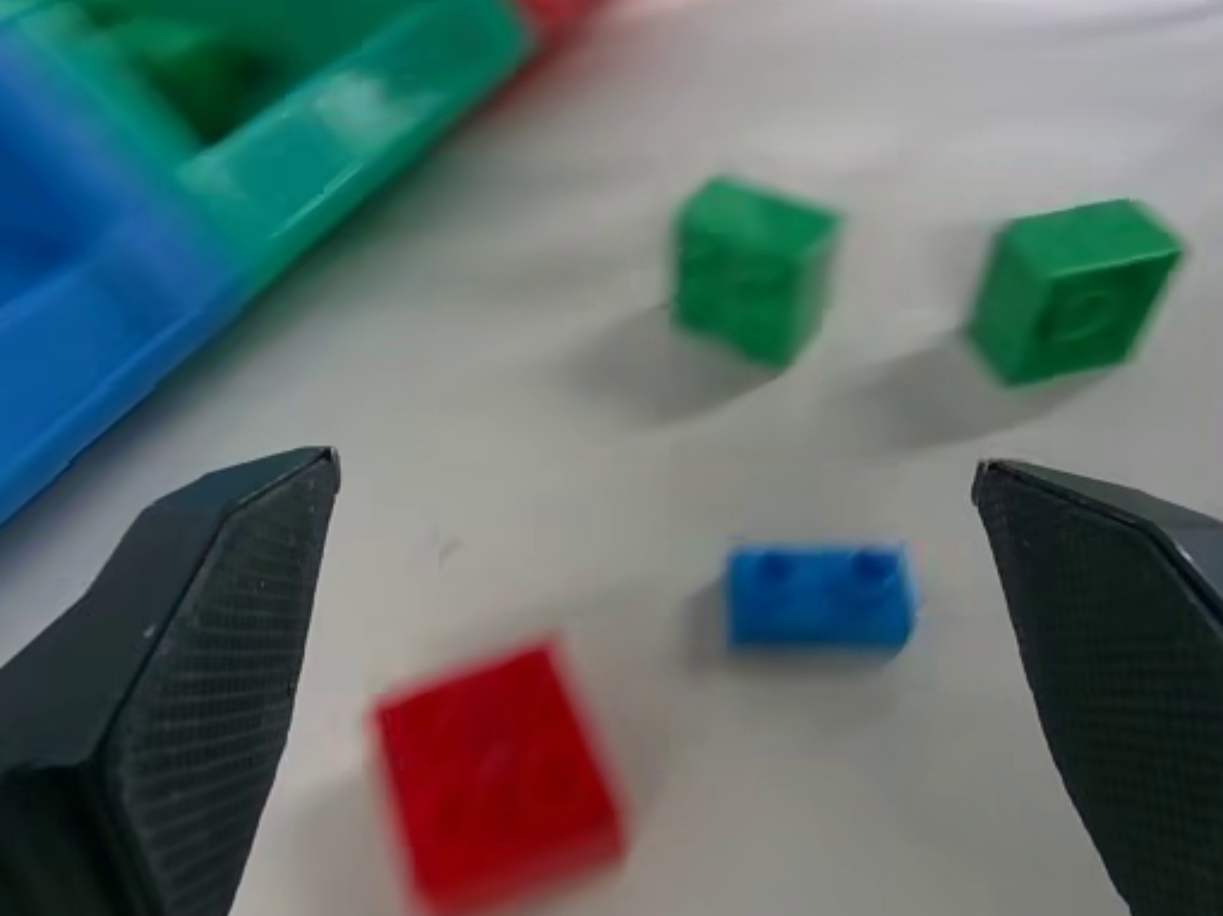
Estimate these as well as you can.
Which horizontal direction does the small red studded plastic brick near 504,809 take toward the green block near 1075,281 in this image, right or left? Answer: Right
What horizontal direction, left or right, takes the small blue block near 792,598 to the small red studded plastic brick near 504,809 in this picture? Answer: Left
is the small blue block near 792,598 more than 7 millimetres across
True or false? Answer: True
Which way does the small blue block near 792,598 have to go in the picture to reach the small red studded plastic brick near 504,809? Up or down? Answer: Down
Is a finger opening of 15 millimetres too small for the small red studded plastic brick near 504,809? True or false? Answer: True
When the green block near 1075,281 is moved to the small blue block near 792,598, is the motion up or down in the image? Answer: Down
